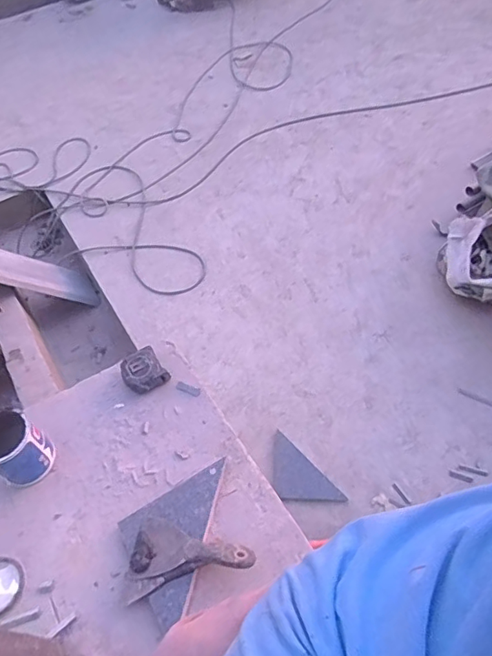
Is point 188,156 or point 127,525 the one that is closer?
point 127,525

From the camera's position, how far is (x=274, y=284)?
197.7cm

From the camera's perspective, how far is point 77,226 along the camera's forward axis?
2.266 metres

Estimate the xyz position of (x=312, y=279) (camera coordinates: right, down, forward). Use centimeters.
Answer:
(27.1, -19.7, 199.3)

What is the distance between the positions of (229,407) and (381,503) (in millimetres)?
553

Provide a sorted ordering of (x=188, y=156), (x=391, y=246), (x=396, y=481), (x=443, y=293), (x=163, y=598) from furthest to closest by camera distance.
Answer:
(x=188, y=156) → (x=391, y=246) → (x=443, y=293) → (x=396, y=481) → (x=163, y=598)

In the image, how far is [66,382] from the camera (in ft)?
6.594

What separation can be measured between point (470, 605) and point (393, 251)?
194.2cm

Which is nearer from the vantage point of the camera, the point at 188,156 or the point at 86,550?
the point at 86,550

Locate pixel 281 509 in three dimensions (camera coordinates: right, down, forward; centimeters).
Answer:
(6.2, 31.4, 84.3)

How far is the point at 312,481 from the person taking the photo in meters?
1.464

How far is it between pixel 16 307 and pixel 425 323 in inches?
62.29

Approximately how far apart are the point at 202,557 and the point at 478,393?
1.201 metres

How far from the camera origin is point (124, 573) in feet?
2.608

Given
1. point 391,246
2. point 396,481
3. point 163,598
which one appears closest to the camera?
point 163,598

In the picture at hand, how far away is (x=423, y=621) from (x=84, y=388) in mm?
912

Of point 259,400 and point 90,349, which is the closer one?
point 259,400

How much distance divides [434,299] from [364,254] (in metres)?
0.352

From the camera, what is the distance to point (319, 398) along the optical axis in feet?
5.445

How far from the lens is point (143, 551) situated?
2.573 feet

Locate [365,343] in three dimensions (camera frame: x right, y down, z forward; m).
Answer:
(0.428, 0.057, 1.747)

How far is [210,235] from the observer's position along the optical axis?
2.197 metres

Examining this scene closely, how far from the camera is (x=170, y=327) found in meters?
1.888
